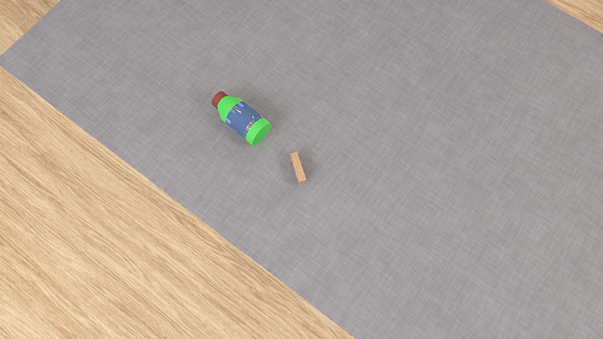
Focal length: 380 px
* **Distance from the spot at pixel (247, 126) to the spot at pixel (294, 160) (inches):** 4 inches
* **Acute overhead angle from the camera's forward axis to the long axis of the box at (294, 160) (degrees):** 21°
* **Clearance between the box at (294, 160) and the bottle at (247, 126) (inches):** 2 inches
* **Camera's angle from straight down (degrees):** 15°
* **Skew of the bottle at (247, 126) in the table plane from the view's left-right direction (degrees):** 41°
